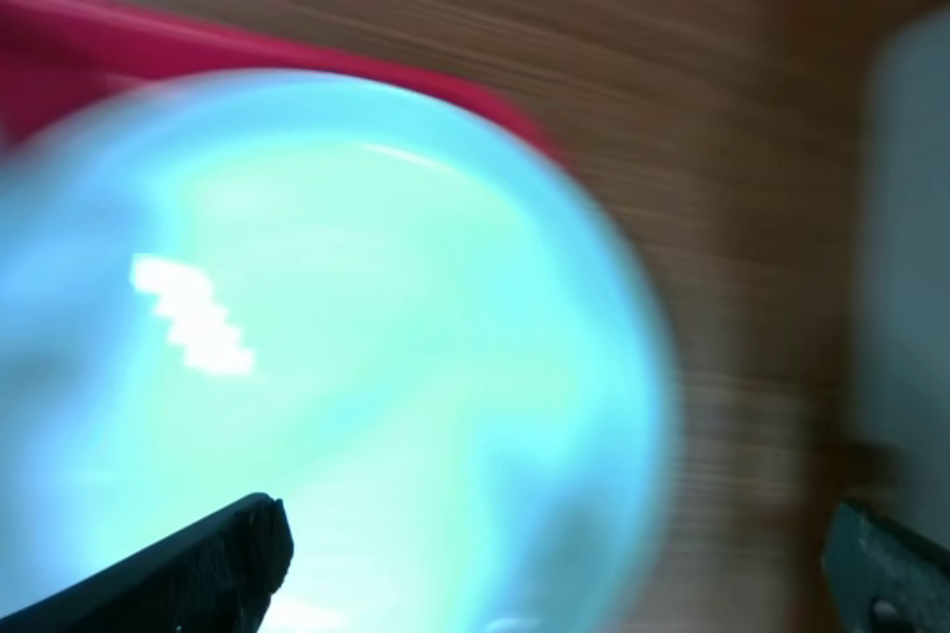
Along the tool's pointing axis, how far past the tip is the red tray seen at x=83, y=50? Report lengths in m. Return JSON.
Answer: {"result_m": 0.097}
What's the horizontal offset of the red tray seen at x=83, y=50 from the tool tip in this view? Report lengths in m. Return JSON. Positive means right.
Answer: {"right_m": -0.128}
